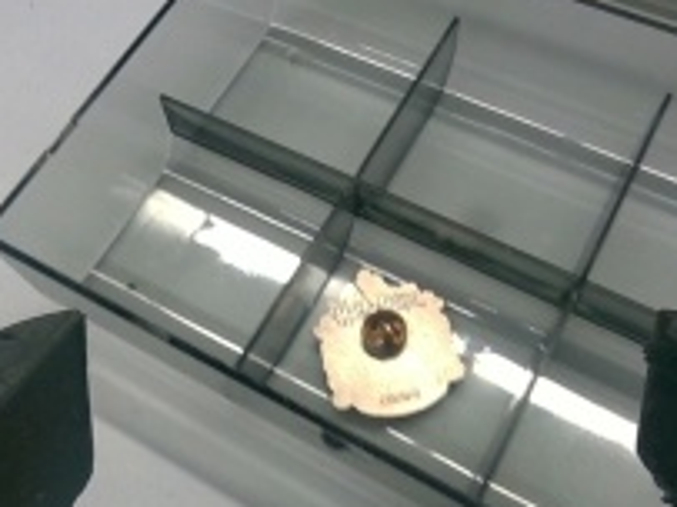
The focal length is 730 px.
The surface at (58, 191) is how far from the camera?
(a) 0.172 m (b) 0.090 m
(a)
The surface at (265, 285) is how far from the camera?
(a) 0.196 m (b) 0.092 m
(a)
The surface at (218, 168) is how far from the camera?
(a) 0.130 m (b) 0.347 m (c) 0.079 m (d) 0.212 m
(d)
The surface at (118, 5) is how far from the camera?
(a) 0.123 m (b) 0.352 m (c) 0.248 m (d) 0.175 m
(c)
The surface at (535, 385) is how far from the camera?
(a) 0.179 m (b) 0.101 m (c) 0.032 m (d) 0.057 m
(a)
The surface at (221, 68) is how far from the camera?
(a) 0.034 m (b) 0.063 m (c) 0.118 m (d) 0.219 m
(d)
